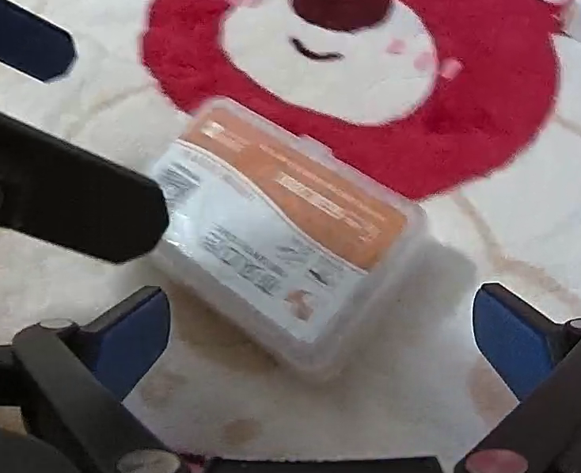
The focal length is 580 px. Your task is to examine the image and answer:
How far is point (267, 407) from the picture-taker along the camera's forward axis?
168 millimetres

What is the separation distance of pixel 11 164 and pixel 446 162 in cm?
16.0

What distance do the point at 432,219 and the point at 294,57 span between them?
4.21 inches

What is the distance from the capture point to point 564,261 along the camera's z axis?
0.586 ft

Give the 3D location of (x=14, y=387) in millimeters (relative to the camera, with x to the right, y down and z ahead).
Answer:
(-45, 26, 87)

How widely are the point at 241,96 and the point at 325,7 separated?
0.224 feet

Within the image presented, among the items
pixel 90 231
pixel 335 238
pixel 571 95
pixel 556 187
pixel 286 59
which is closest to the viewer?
pixel 90 231

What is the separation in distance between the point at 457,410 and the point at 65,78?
232mm

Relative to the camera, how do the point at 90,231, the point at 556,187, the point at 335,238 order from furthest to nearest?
1. the point at 556,187
2. the point at 335,238
3. the point at 90,231

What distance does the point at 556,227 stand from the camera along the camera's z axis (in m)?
0.186

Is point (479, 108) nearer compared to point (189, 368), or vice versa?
point (189, 368)

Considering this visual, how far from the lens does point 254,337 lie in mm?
166

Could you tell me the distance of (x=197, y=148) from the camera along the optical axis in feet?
0.622

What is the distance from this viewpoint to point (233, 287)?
0.165m

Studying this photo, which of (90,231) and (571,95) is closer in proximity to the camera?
(90,231)

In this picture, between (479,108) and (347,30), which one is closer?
(479,108)

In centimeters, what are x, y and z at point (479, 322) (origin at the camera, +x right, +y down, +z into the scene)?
(4.3, 2.1, 13.2)

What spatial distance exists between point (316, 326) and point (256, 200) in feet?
0.142

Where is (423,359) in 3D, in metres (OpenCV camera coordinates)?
(0.039, 0.037, 0.169)

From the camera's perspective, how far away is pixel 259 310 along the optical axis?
0.528 feet

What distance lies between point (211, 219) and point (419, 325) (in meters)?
0.070

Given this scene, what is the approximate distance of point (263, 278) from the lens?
0.164 meters

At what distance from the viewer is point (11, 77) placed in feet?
0.924
